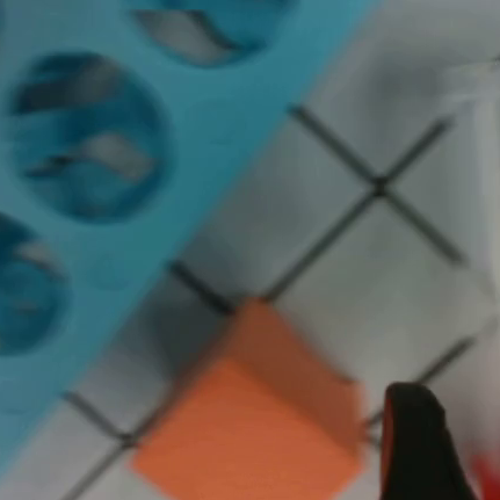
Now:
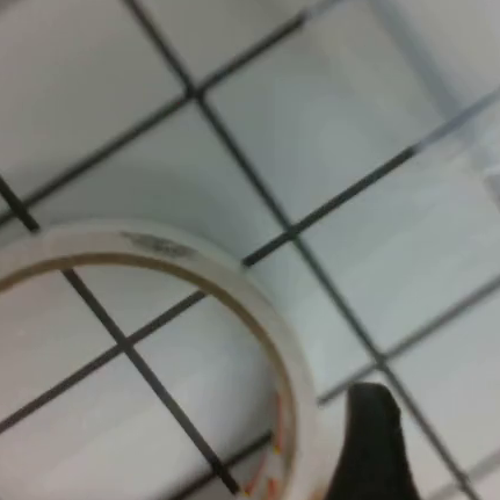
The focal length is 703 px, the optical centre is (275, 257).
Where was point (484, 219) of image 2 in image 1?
out of view
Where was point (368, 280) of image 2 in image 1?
out of view
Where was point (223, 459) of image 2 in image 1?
out of view
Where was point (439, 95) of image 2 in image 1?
out of view
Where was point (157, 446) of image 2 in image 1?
out of view
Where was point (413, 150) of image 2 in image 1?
out of view
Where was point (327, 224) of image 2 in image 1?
out of view
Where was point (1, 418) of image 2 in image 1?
out of view
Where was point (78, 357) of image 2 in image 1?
out of view
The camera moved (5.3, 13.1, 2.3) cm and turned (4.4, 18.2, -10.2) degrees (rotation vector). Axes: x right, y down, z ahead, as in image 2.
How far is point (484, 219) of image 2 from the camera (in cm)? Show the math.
Match in image 1: out of view, so can't triangulate
Depth ≈ 19.3 cm
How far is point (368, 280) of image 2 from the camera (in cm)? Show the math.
Match in image 1: out of view, so can't triangulate
Depth ≈ 19.1 cm
